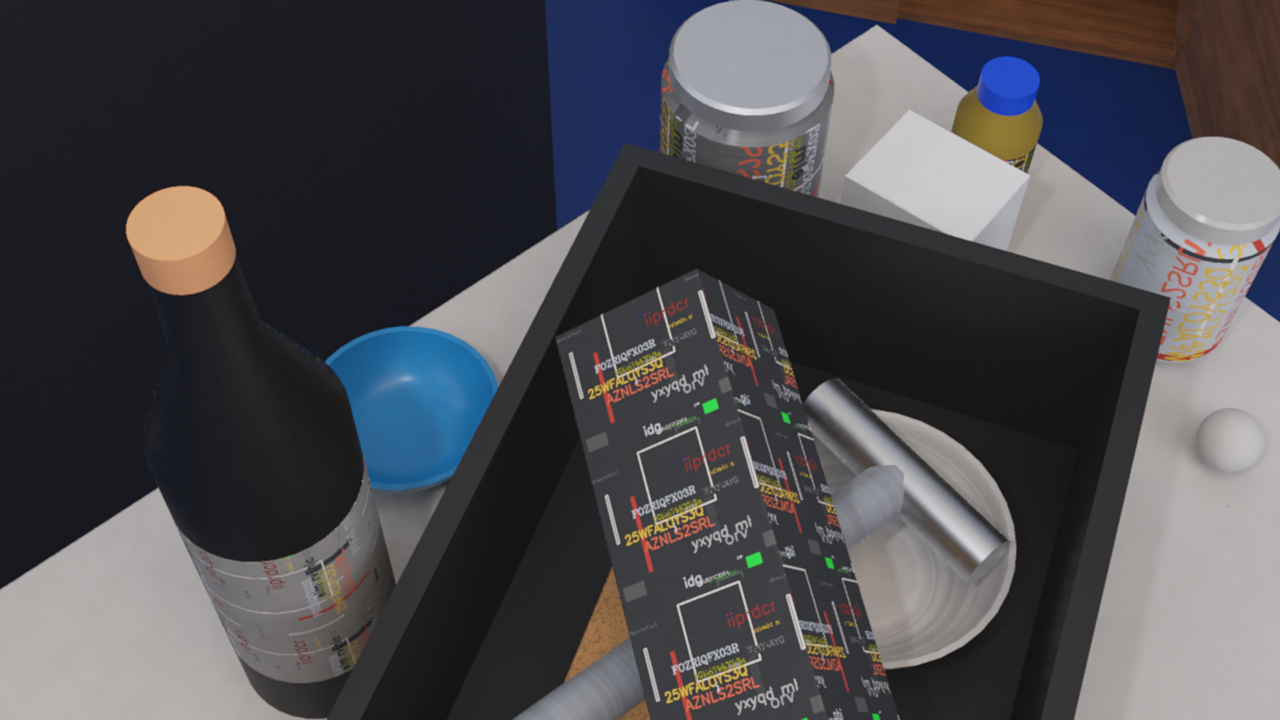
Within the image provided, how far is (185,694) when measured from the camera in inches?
28.43

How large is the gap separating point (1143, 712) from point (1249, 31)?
3.869 ft

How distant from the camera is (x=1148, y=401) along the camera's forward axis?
0.82 metres

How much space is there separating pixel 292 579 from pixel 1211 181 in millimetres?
463

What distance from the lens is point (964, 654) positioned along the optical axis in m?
0.73

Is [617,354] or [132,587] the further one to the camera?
[132,587]

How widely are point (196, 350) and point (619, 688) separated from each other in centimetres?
22.5

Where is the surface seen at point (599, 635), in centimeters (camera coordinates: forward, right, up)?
(65.9, -1.7, -11.4)

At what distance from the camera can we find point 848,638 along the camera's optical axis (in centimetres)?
59.5

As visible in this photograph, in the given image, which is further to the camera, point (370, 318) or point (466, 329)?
point (370, 318)

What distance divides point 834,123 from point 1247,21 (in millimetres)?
968

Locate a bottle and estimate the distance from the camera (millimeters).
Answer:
(258, 465), 555 millimeters

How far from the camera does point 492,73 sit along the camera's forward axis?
134.0 centimetres

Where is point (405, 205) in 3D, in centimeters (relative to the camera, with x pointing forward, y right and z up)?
(137.6, -20.3, 13.4)

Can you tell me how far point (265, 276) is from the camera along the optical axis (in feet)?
4.29

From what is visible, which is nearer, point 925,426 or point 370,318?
point 925,426

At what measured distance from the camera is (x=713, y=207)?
0.75 m

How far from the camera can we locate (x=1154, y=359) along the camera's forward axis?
687mm
